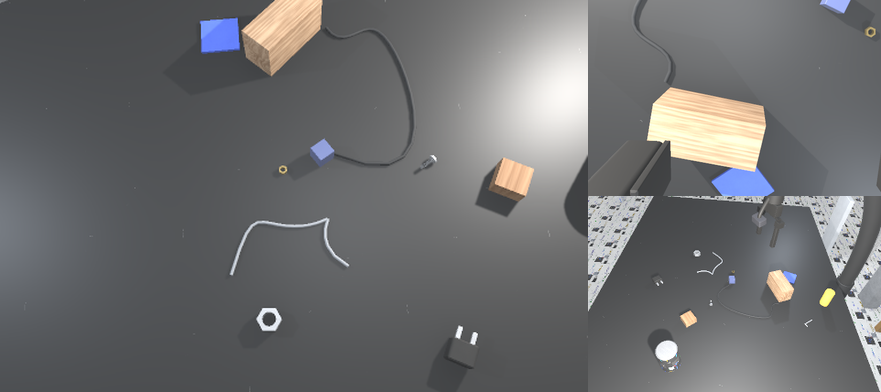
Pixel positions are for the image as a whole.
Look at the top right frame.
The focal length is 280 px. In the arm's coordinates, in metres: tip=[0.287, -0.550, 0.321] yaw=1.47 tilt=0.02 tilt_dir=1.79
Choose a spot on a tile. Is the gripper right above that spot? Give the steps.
Tile: at (743, 182)
Where the gripper would land: (757, 51)
Error right in the picture ≈ -0.013 m
Error up in the picture ≈ -0.203 m
Picture right, in the arm's axes = (cos(yaw), sin(yaw)) = (cos(1.47), sin(1.47)) = (0.101, 0.995)
Picture up, in the arm's axes = (-sin(yaw), cos(yaw)) = (-0.995, 0.101)
Move = error right · picture right + error up · picture up = -0.013 · (0.101, 0.995) + (-0.203) · (-0.995, 0.101) = (0.201, -0.033) m
New position = tip + move = (0.287, -0.550) + (0.201, -0.033) = (0.488, -0.583) m
Distance to move = √(0.201² + (-0.033)²) = 0.204 m
Lined up (within 0.02 m)? 0.204 ≥ 0.02, so no
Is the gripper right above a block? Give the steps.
Block: at (709, 128)
Where the gripper would land: (757, 51)
Error right in the picture ≈ -0.056 m
Error up in the picture ≈ -0.086 m
Picture right, in the arm's axes = (cos(yaw), sin(yaw)) = (cos(1.47), sin(1.47)) = (0.101, 0.995)
Picture up, in the arm's axes = (-sin(yaw), cos(yaw)) = (-0.995, 0.101)
Move = error right · picture right + error up · picture up = -0.056 · (0.101, 0.995) + (-0.086) · (-0.995, 0.101) = (0.080, -0.064) m
New position = tip + move = (0.287, -0.550) + (0.080, -0.064) = (0.367, -0.614) m
Distance to move = √(0.080² + (-0.064)²) = 0.102 m
Lined up (within 0.02 m)? 0.102 ≥ 0.02, so no
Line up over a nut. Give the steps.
Nut: at (867, 29)
Where the gripper would land: (757, 51)
Error right in the picture ≈ 0.153 m
Error up in the picture ≈ 0.038 m
Picture right, in the arm's axes = (cos(yaw), sin(yaw)) = (cos(1.47), sin(1.47)) = (0.101, 0.995)
Picture up, in the arm's axes = (-sin(yaw), cos(yaw)) = (-0.995, 0.101)
Move = error right · picture right + error up · picture up = 0.153 · (0.101, 0.995) + 0.038 · (-0.995, 0.101) = (-0.022, 0.156) m
New position = tip + move = (0.287, -0.550) + (-0.022, 0.156) = (0.265, -0.394) m
Distance to move = √((-0.022)² + 0.156²) = 0.158 m
Lined up already (within 0.02 m)? 0.158 ≥ 0.02, so no
